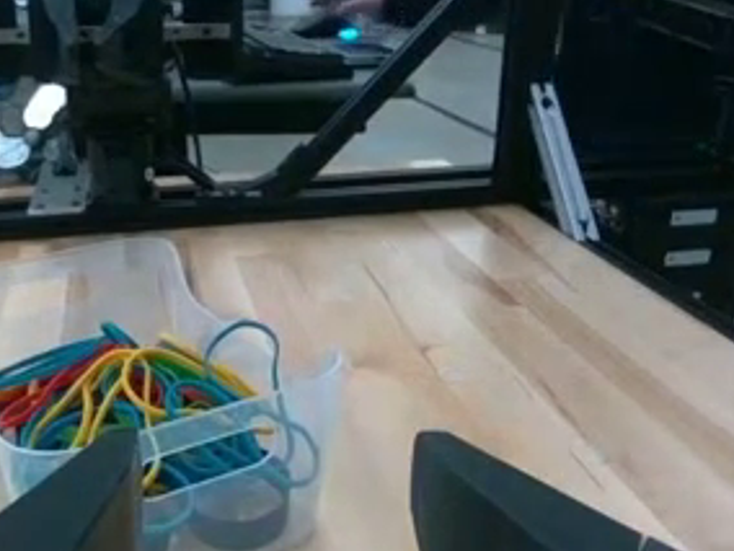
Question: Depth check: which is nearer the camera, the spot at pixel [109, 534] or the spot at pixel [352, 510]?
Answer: That's the spot at pixel [109, 534].

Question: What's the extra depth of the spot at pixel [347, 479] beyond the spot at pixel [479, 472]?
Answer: Around 0.219 meters deeper.

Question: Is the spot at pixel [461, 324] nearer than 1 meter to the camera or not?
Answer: yep

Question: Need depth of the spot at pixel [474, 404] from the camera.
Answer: Depth: 0.362 meters.

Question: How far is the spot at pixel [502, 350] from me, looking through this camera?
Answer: 0.402 meters, roughly.

